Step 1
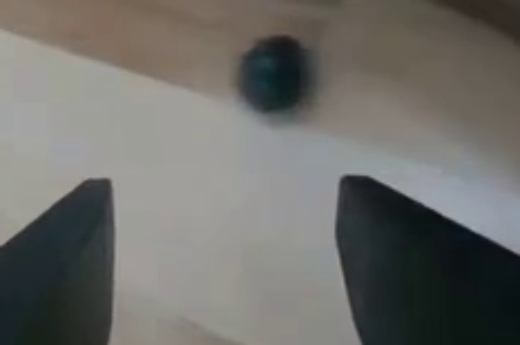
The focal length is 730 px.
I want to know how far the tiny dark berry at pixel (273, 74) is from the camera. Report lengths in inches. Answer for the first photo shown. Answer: 5.9 inches
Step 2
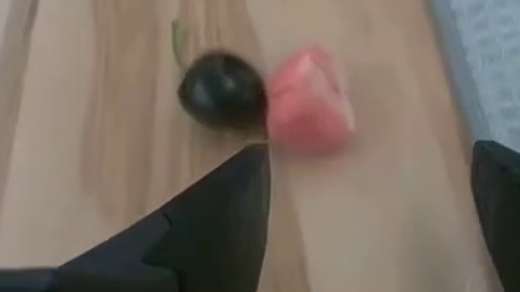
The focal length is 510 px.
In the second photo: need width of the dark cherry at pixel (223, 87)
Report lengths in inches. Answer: 1.0 inches
